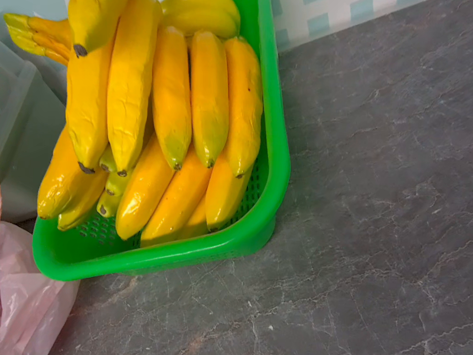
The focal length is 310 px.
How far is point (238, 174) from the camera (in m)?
0.281
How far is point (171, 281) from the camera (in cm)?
35.3
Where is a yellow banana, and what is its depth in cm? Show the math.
Position in the image: (208, 50)
Opposite edges: (191, 99), (227, 98)
Size in the image = sqrt((227 - 191)^2 + (99 - 98)^2) = 36 px
Physical size: about 3.3 cm
Depth = focal length * physical size / size in the image = 310 * 3.3 / 36 = 28.4 cm
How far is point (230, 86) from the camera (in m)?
0.293
